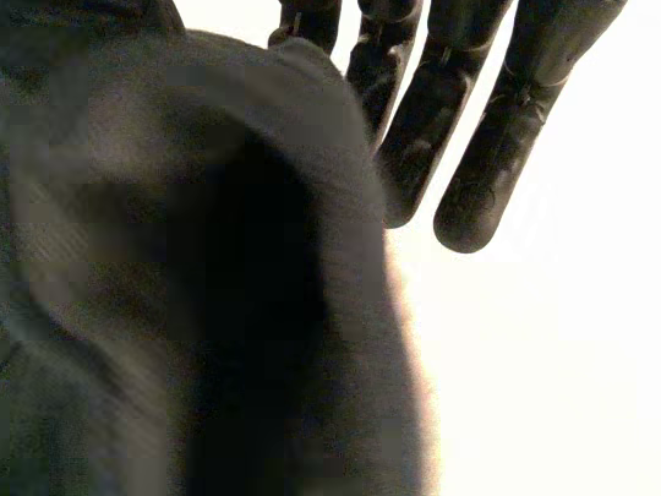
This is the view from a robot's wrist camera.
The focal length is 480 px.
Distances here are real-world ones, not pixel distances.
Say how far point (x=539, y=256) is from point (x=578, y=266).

40 millimetres

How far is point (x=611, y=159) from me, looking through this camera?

527 millimetres

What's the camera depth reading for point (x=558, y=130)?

543 millimetres

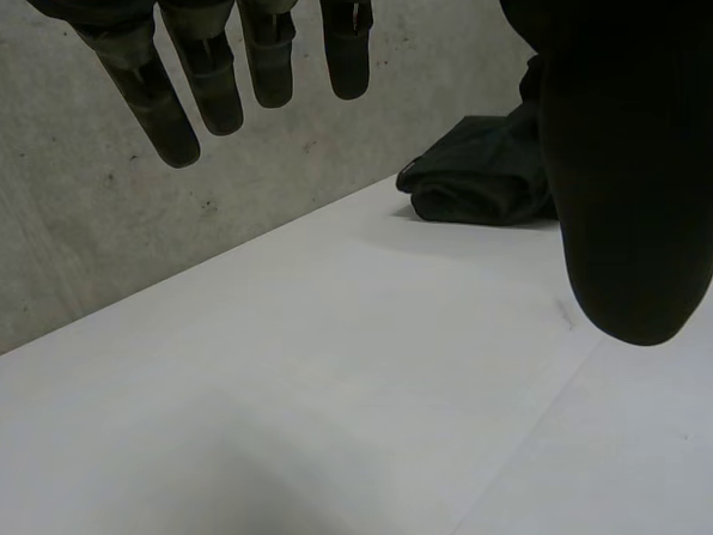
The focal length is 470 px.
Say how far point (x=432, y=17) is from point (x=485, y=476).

952 millimetres

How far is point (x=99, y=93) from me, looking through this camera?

571 millimetres

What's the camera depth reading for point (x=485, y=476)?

246 millimetres

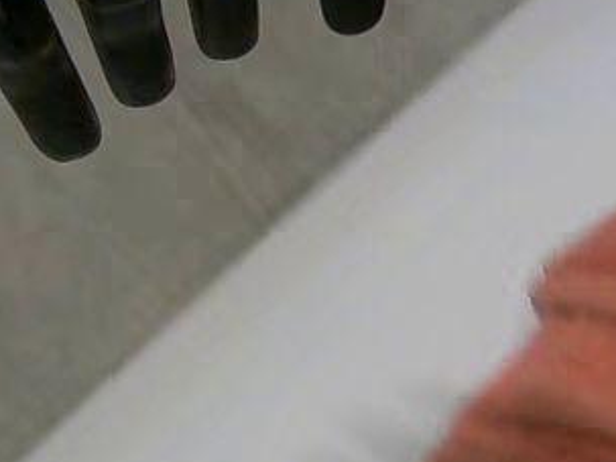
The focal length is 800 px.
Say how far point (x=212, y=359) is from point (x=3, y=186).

222 millimetres

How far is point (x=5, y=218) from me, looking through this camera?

628 millimetres

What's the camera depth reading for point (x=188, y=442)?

451 millimetres

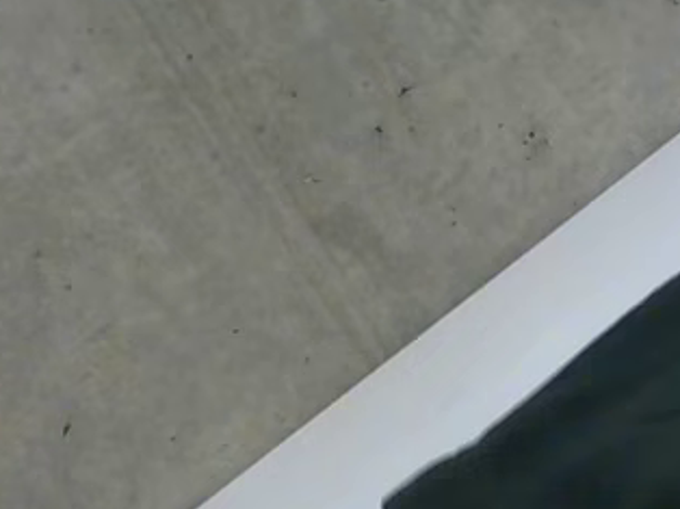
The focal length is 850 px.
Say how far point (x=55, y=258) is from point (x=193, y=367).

124 millimetres

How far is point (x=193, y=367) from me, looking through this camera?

638 millimetres

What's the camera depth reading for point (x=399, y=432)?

517 millimetres

